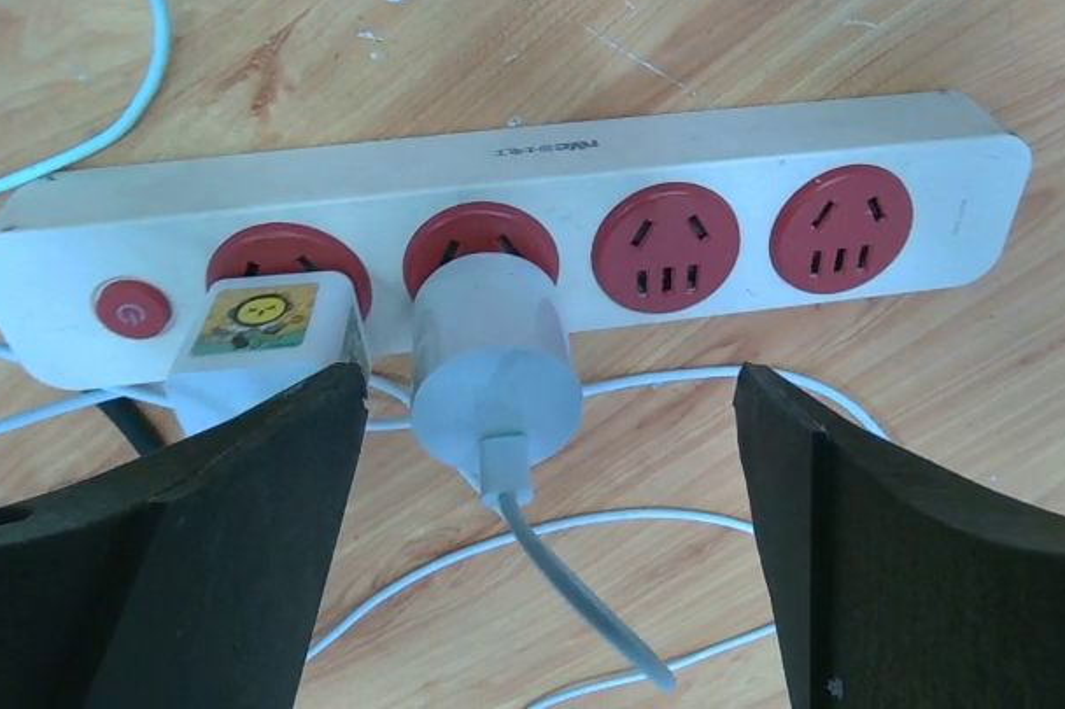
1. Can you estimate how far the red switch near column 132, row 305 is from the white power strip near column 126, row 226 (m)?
0.020
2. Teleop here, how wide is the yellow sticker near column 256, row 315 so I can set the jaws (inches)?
0.9
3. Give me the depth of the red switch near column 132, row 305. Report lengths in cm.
17.0
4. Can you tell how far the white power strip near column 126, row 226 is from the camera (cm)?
16.0
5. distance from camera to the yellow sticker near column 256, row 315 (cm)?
15.6
